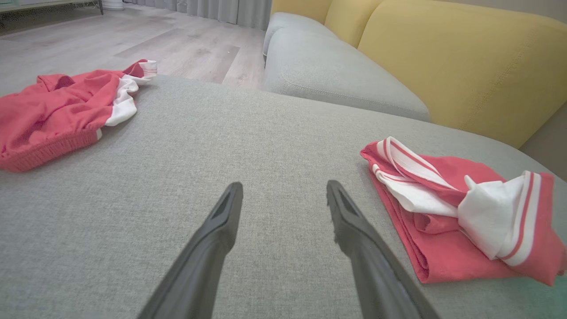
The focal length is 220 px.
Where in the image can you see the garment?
(443,248)

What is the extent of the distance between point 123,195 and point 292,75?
2.015 ft

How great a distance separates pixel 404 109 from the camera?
715mm

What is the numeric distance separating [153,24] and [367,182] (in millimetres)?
2912

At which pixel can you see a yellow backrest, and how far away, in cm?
[465,58], 69.5 cm

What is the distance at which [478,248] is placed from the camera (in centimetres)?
21.0

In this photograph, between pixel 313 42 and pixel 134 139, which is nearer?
pixel 134 139

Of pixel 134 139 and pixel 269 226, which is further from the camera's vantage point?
pixel 134 139

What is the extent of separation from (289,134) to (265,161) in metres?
0.075

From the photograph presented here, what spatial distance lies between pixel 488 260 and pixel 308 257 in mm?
179

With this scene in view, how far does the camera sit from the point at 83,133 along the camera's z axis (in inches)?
8.31

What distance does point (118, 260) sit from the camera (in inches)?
6.10

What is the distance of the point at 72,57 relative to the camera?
1.248 meters

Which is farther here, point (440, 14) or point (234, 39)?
point (234, 39)

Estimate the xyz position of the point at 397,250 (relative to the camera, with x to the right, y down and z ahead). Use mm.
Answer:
(107, 77, 202)

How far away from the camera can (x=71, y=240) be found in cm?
15.7

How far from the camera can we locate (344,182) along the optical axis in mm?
257

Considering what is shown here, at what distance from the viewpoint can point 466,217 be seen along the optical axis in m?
0.200

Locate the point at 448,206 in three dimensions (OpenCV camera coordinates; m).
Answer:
(0.166, 0.038, 0.214)
